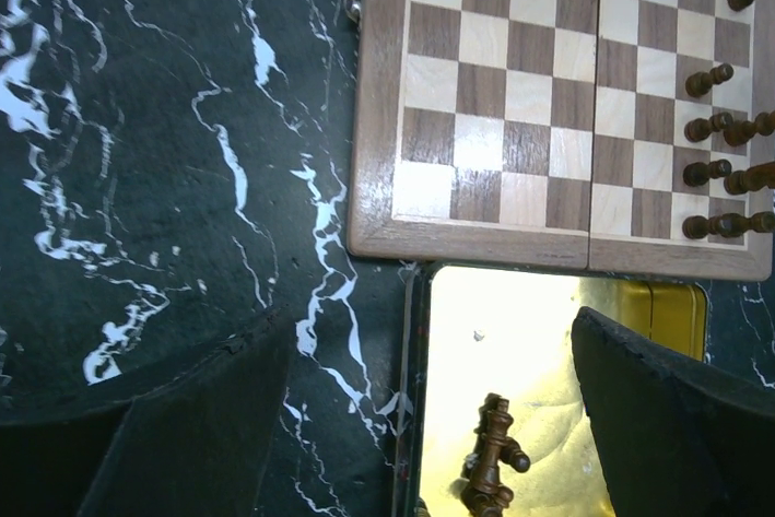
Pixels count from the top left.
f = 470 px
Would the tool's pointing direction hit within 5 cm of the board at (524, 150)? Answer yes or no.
no
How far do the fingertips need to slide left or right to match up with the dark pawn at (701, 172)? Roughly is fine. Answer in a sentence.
My estimate is 17 cm to the right.
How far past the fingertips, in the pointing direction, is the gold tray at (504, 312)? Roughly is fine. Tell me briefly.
Estimated 8 cm.
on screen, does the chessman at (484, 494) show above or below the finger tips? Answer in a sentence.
The chessman at (484, 494) appears below the finger tips in the image.
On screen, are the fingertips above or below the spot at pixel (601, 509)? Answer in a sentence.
The fingertips appear above the spot at pixel (601, 509) in the image.
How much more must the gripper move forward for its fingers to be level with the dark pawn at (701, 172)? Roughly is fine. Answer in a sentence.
It's 15 cm.
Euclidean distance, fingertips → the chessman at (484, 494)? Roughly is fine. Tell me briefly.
About 18 cm straight-line.
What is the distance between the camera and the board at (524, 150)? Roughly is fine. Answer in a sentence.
The board at (524, 150) sits about 28 cm away.
